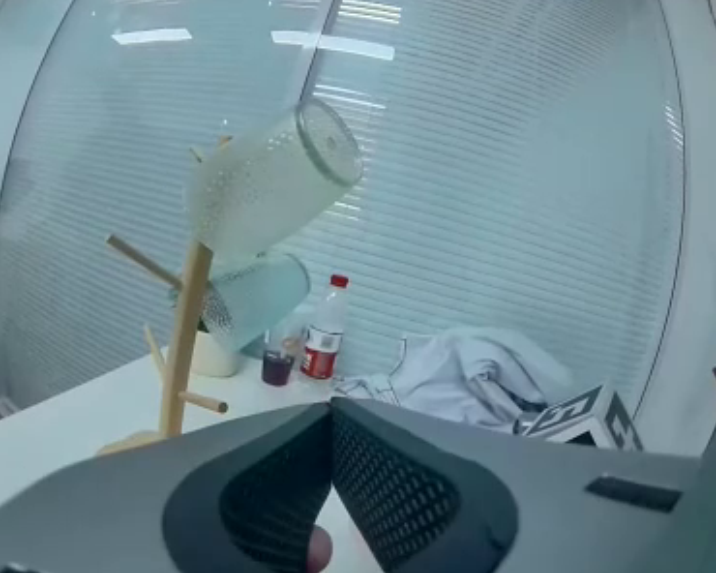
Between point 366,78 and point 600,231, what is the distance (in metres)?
0.68

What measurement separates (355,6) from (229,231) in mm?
822

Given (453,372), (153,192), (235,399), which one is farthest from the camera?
(153,192)

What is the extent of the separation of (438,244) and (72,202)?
99.3cm

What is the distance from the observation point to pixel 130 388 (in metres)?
0.39

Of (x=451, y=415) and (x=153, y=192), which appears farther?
(x=153, y=192)

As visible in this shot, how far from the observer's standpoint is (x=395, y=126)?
59.2 centimetres

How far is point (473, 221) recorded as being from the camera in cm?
60.4

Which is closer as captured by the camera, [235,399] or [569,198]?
[235,399]

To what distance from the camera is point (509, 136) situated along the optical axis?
590 millimetres

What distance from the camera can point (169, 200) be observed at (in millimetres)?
596

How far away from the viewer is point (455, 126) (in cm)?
59.1

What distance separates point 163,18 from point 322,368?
3.588 ft

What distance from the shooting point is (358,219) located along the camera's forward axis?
60.7 centimetres

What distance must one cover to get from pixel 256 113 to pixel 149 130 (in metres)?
0.30

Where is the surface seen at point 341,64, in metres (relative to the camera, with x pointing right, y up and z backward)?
(-0.033, 0.528, -0.580)

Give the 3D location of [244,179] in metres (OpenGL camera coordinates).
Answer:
(-0.057, 0.054, -0.135)

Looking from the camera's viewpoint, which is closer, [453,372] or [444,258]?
[453,372]

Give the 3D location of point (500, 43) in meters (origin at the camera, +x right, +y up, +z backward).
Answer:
(0.388, 0.621, -0.574)

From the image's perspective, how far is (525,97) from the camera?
1.915 feet

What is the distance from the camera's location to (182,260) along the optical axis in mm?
605

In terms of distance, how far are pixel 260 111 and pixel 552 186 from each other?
71.1 cm

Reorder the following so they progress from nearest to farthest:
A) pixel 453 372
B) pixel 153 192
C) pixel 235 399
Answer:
pixel 235 399 → pixel 453 372 → pixel 153 192
